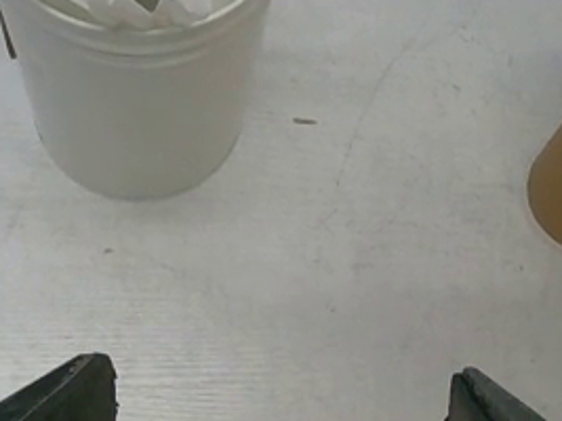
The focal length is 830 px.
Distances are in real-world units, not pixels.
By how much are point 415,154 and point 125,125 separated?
0.570 feet

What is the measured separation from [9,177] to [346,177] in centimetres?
17.0

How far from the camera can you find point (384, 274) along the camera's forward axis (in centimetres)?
42.3

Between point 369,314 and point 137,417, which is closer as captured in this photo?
point 137,417

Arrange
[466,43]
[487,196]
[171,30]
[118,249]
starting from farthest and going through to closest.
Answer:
[466,43]
[487,196]
[118,249]
[171,30]

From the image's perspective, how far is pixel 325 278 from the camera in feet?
1.369

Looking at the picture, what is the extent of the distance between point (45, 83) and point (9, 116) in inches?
3.98

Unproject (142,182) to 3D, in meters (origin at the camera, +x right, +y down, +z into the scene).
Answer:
(-0.065, -0.013, 0.396)

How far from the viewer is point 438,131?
456 mm

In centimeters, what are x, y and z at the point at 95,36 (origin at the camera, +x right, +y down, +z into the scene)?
(-6.1, -5.7, 28.1)

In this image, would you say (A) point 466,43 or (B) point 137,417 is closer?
(B) point 137,417

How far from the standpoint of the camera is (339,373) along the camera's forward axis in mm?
401

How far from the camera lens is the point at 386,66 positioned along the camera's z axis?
466 mm

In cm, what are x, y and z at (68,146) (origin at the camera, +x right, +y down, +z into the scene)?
(-9.6, -2.8, 38.2)

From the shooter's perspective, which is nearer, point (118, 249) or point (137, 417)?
point (137, 417)

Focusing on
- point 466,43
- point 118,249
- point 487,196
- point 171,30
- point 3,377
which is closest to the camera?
point 171,30

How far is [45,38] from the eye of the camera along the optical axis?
0.292 meters

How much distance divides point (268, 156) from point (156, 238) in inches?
2.88

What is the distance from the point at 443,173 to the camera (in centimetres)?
44.8

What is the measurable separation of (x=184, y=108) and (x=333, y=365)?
148 mm

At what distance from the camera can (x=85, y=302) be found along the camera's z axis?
396mm

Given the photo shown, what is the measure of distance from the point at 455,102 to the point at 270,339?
0.563 ft

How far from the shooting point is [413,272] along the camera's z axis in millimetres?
425
